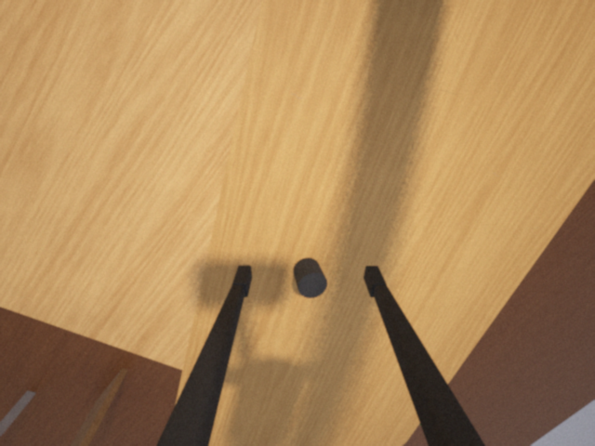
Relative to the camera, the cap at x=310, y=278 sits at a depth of 7 inches.
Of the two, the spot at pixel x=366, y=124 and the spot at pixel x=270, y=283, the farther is the spot at pixel x=270, y=283.
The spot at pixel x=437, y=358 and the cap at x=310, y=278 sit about 9 inches from each other.
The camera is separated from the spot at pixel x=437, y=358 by 11 inches.
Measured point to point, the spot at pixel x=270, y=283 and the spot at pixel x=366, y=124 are 6 inches apart.
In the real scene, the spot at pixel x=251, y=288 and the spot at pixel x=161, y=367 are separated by 64 inches, point to point.
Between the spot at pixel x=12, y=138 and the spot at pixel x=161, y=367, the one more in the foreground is the spot at pixel x=12, y=138.
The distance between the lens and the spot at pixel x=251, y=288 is 8 inches.
